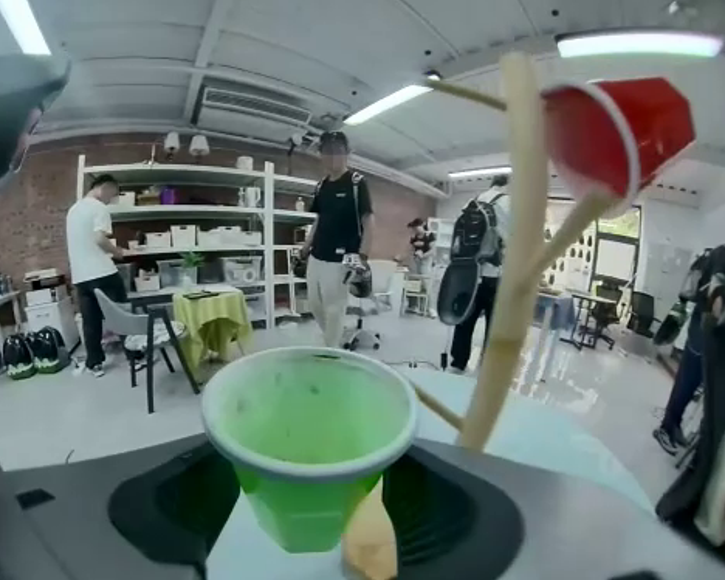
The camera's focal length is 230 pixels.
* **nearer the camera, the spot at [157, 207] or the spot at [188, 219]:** The spot at [157, 207]
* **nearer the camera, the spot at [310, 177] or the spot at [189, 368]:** The spot at [189, 368]
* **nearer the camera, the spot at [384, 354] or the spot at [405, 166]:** The spot at [384, 354]
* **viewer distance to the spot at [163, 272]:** 1.93 m
